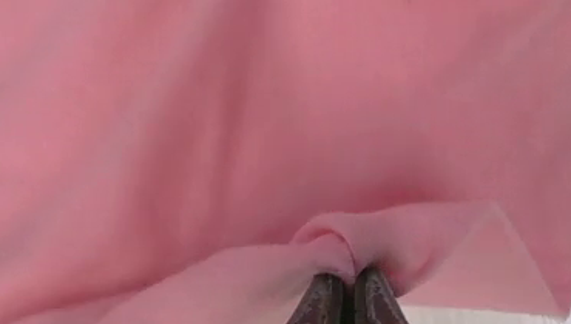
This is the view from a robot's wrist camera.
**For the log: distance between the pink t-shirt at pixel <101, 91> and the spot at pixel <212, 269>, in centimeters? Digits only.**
8

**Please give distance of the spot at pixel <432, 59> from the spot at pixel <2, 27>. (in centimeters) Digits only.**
16

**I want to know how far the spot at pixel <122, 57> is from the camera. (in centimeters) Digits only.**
26

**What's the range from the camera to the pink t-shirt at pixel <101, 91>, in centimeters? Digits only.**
26

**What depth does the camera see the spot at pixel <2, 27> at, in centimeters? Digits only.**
26

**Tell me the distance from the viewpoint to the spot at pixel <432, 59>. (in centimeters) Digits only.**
24

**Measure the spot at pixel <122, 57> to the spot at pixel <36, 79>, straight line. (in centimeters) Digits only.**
3

